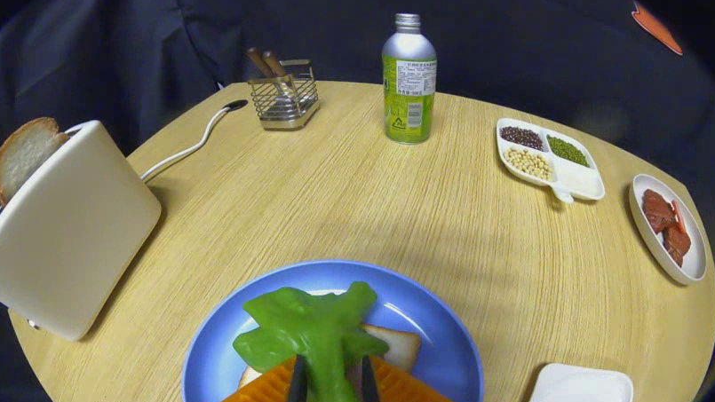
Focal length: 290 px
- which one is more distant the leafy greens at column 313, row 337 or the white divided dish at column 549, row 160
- the white divided dish
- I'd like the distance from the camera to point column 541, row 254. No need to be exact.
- 240 millimeters
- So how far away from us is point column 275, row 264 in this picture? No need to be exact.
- 251 millimeters
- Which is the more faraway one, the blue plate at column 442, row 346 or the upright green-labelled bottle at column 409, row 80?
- the upright green-labelled bottle
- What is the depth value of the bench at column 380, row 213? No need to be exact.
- 294 millimeters
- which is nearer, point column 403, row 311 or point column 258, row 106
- point column 403, row 311
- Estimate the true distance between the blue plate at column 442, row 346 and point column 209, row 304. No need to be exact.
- 198 millimeters
